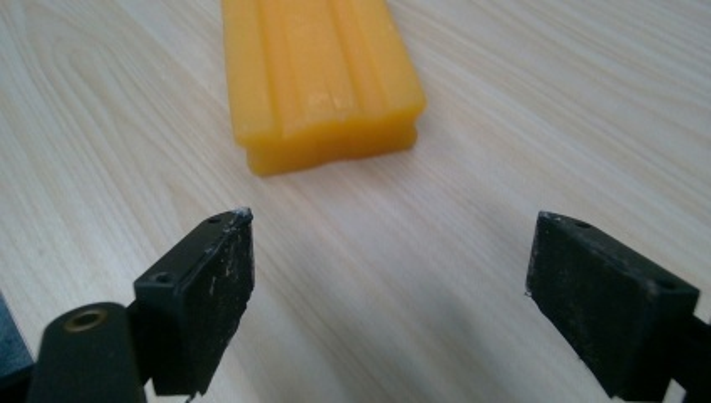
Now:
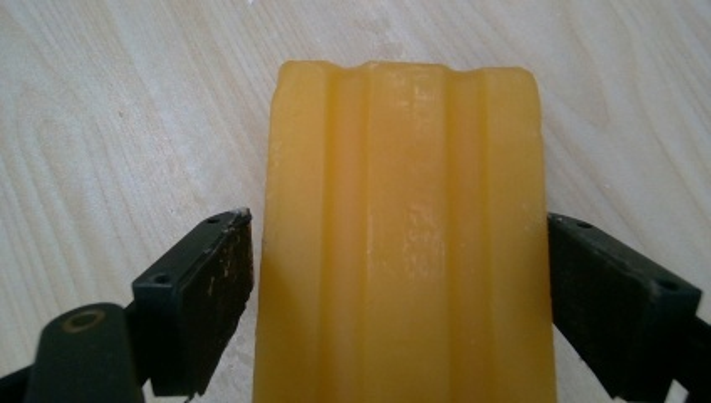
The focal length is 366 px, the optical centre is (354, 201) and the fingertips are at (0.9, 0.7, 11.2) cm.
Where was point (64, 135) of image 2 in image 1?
[89, 59]
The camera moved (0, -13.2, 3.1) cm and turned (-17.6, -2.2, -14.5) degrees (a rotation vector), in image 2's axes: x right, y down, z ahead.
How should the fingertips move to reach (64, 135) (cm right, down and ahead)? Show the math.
Same point in image 1: (89, 59)
Lens distortion: small
Corrected for the turn = (89, 59) rotated by (17.6, 2.2, 14.5) degrees = (121, -165)
Shift in y = -165 - 135 = -300 px
Pixels from centre = -165 - 201 = -366 px
Depth = (focal length * move down - pixels from centre * move ahead) / shift = (366 * (-13.2) - (-366) * 3.1) / (-300) = (-4831.2 - (-1134.6)) / (-300) = -3696.6 / (-300) = 12.3 cm
Right of the camera ≈ -9.9 cm
Down from the camera ≈ -2.2 cm
From the fingertips = (right, down, depth) - fingertips = (-9.9, -2.2, 12.3) - (0.9, 0.7, 11.2) = (-10.8, -2.9, 1.1) cm
Between the fingers? no
